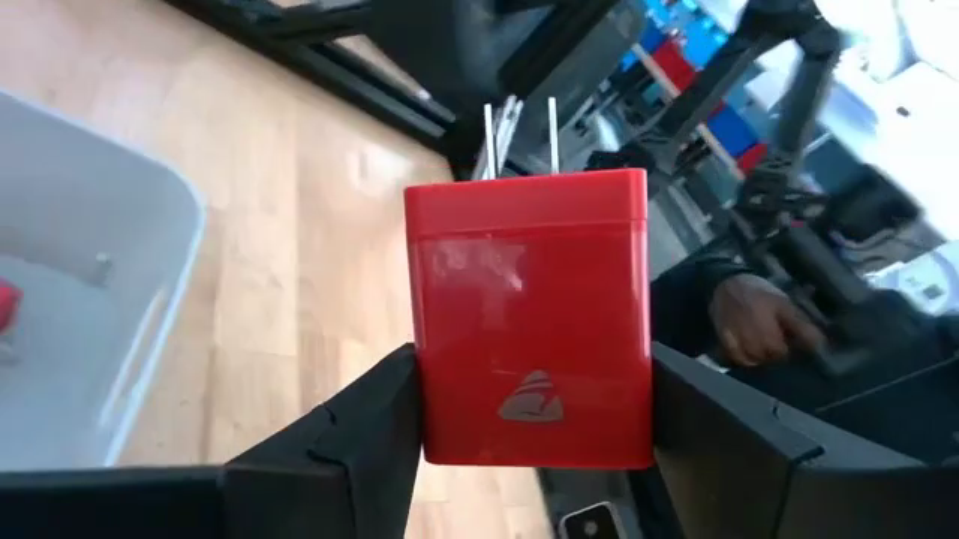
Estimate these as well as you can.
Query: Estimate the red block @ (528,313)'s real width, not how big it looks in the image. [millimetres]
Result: ~45 millimetres.
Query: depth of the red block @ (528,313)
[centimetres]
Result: ~9.2 centimetres.
